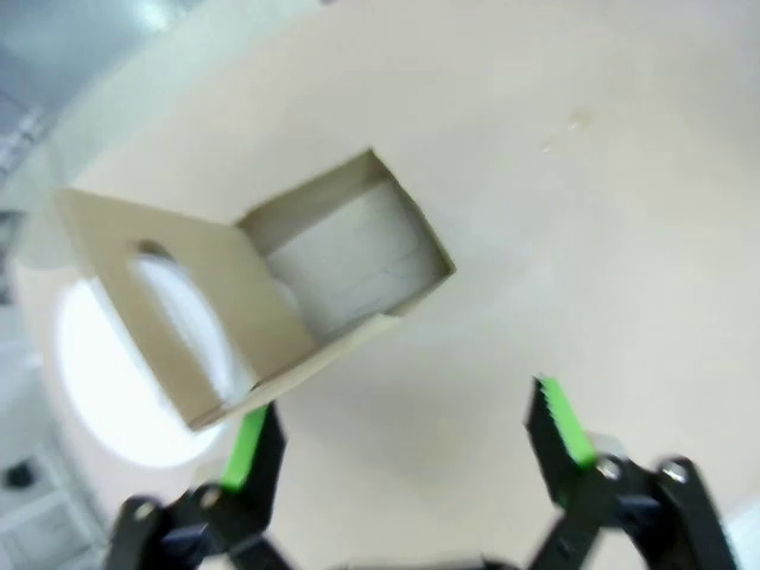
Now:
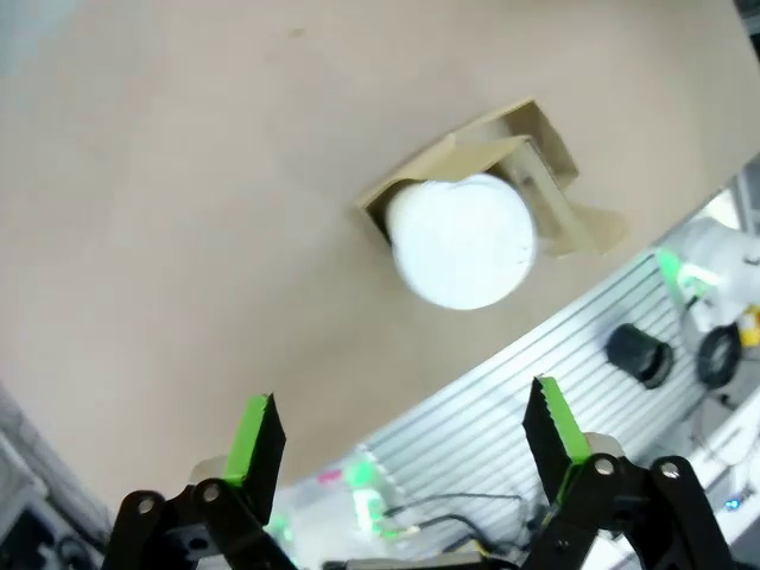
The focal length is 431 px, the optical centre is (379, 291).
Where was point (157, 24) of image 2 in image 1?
[384, 75]
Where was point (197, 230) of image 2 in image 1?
[429, 360]
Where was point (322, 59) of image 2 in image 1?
[599, 155]
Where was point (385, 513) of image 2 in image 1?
out of view
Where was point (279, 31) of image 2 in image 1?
[547, 111]
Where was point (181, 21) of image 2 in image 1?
[418, 78]
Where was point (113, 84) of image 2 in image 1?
[320, 143]
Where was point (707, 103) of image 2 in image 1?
out of view
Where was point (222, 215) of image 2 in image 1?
[467, 344]
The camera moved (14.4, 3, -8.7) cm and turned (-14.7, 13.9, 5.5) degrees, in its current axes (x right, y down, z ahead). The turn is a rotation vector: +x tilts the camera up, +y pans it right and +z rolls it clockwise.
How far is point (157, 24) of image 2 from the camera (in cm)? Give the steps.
Same point in image 1: (384, 75)
Lens distortion: too large to triangulate
Estimated depth ≈ 34.5 cm
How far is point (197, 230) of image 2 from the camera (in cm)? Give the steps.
Same point in image 1: (429, 360)
Lens distortion: too large to triangulate
Estimated depth ≈ 40.5 cm
